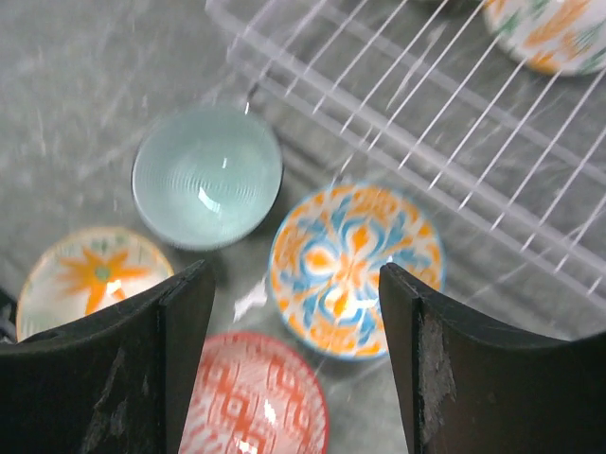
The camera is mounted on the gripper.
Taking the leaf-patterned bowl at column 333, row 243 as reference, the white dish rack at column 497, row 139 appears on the right side in the photo.
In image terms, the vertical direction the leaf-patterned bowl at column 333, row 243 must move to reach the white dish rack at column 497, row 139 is up.
